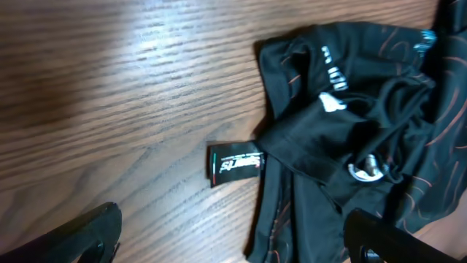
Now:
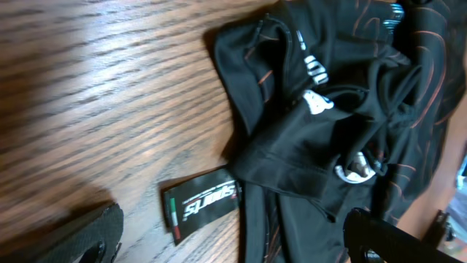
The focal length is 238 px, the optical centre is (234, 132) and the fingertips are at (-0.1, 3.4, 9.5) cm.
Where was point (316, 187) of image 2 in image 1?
[325, 173]
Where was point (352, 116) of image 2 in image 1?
[368, 122]
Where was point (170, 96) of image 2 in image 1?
[224, 83]
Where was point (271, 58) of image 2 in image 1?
[300, 66]
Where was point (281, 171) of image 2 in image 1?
[297, 154]
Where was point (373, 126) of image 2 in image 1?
[384, 132]
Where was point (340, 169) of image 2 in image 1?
[352, 167]
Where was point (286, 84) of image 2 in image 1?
[310, 87]
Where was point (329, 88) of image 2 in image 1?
[345, 94]
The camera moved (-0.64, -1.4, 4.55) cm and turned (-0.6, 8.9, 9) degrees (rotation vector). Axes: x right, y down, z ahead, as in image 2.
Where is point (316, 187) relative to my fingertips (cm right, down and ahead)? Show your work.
In image 1: (325, 173)
Lens distortion: small
Without the rotation = (325, 173) rotated by (0.6, -8.9, -9) degrees = (289, 157)
Shift in y = 157 - 187 = -30 px
Pixels from centre = 157 - 132 = 25 px
Depth = (focal length · move down - pixels from centre · move ahead) / shift = (238 · (-1.4) - 25 · 4.55) / (-30) = (-333.2 - 113.75) / (-30) = -446.95 / (-30) = 14.9 cm
Right of the camera = (x - centre x) · depth / focal length = (316 - 234) · 14.9 / 238 = 5.1 cm
Down from the camera = (y - centre y) · depth / focal length = (187 - 132) · 14.9 / 238 = 3.4 cm
From the fingertips = (right, down, depth) - fingertips = (5.1, 3.4, 14.9) - (-0.1, 3.4, 9.5) = (5.2, 0.0, 5.4) cm
Between the fingers? no
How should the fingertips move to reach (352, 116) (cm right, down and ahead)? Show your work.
In image 1: (368, 122)
Lens distortion: small
Without the rotation = (368, 122) rotated by (0.6, -8.9, -9) degrees = (320, 104)
Shift in x = 320 - 352 = -32 px
Pixels from centre = 320 - 234 = 86 px
Depth = (focal length · move right - pixels from centre · move ahead) / shift = (238 · (-0.64) - 86 · 4.55) / (-32) = (-152.32 - 391.3) / (-32) = -543.62 / (-32) = 17.0 cm
Right of the camera = (x - centre x) · depth / focal length = (352 - 234) · 17.0 / 238 = 8.4 cm
Down from the camera = (y - centre y) · depth / focal length = (116 - 132) · 17.0 / 238 = -1.1 cm
From the fingertips = (right, down, depth) - fingertips = (8.4, -1.1, 17.0) - (-0.1, 3.4, 9.5) = (8.5, -4.5, 7.5) cm
Between the fingers? no
